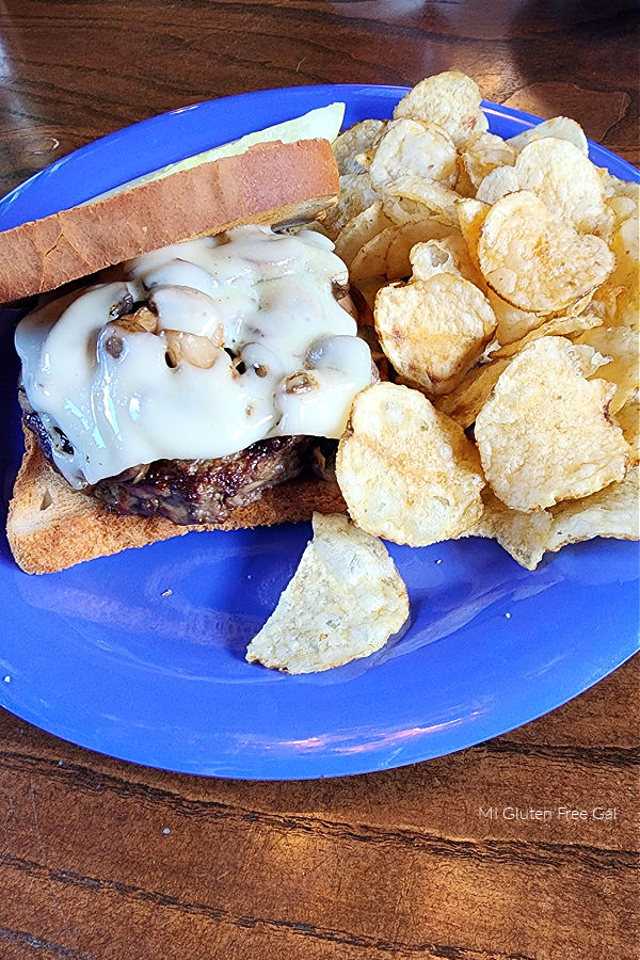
I want to know how far the hamburger patty at [197, 476] is from the camera. No need to be exact. Answer: 41 cm
I want to know how far the toasted bread slice at [106, 532] is from the camera. No need to be exact. Answer: 44 cm
I want to know how far the broken potato chip at [549, 428] is from the camera. No need to be exact. Answer: 40 cm
I want to know how far point [505, 480] is from the camera. No need to be exact. Answer: 40 cm
I want to know how far the melted cheese is from the camera. No need to be exact. Answer: 40 cm
